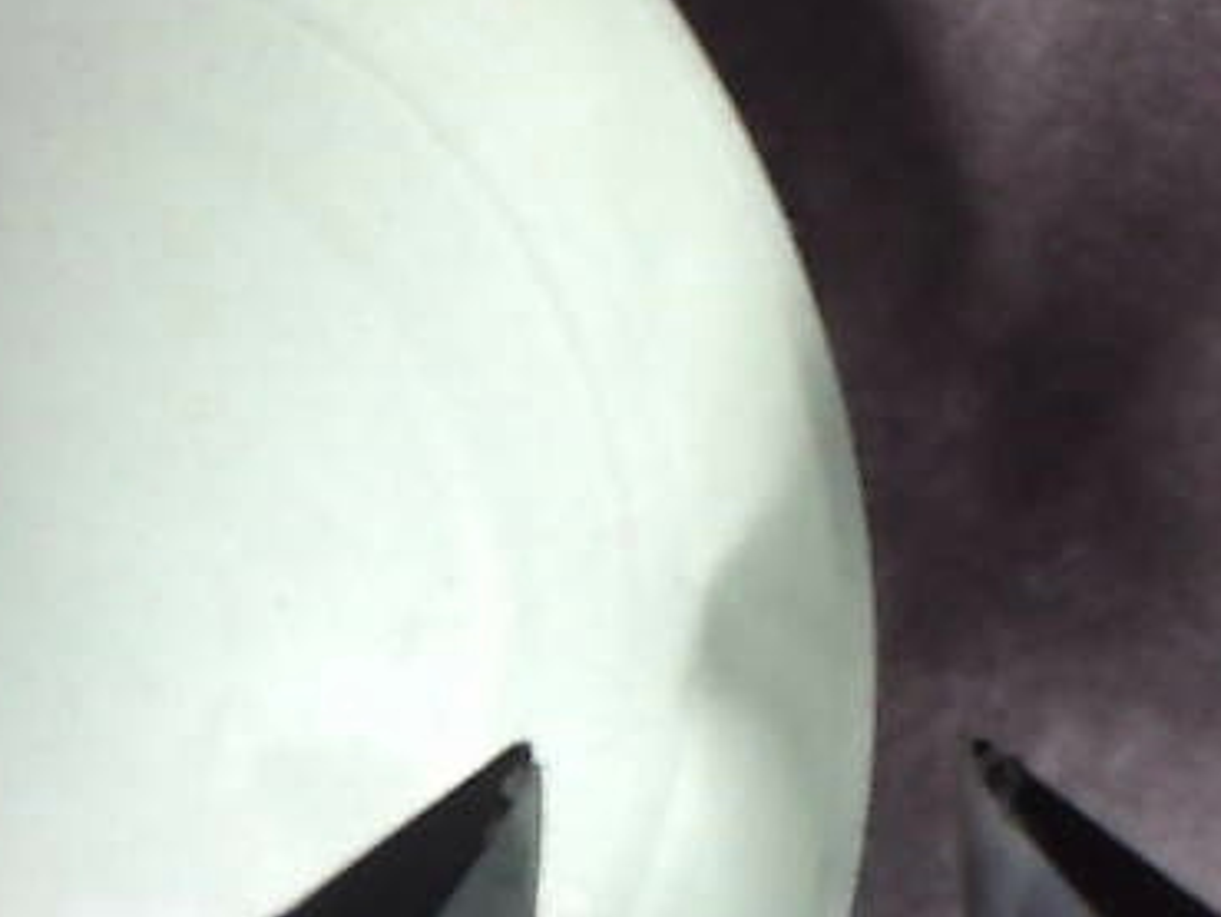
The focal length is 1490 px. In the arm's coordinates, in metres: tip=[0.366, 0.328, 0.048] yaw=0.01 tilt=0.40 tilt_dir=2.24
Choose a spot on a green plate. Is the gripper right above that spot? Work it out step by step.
Green plate: at (186, 435)
Spot straight below the gripper: (841, 778)
Offset right in the image ≈ -0.076 m
Offset up in the image ≈ 0.033 m
Image right, in the arm's axes = (cos(yaw), sin(yaw)) = (cos(0.01), sin(0.01)) = (1.000, 0.010)
Image up, in the arm's axes = (-sin(yaw), cos(yaw)) = (-0.010, 1.000)
Move = offset right × image right + offset up × image up = -0.076 × (1.000, 0.010) + 0.033 × (-0.010, 1.000) = (-0.076, 0.032) m
Goal = tip + move = (0.366, 0.328) + (-0.076, 0.032) = (0.290, 0.360) m
Length of the move = √((-0.076)² + 0.032²) = 0.082 m
Lined up (within 0.02 m)? 0.082 ≥ 0.02, so no
